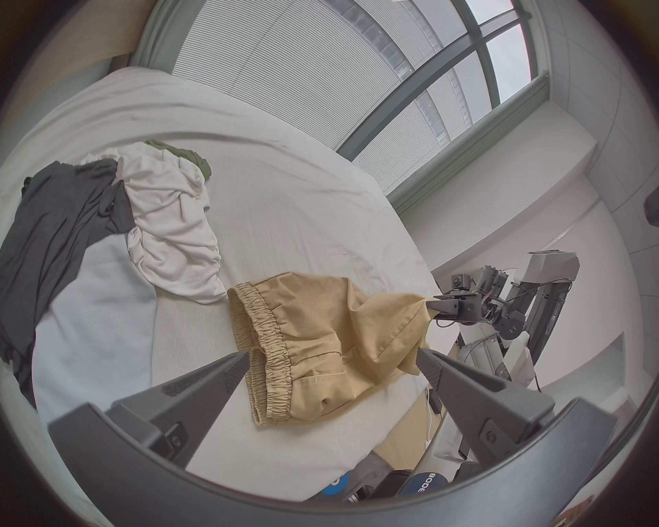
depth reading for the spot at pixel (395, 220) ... 116.8 centimeters.
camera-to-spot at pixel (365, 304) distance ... 29.1 centimeters.
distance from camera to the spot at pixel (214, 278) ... 22.9 centimeters.
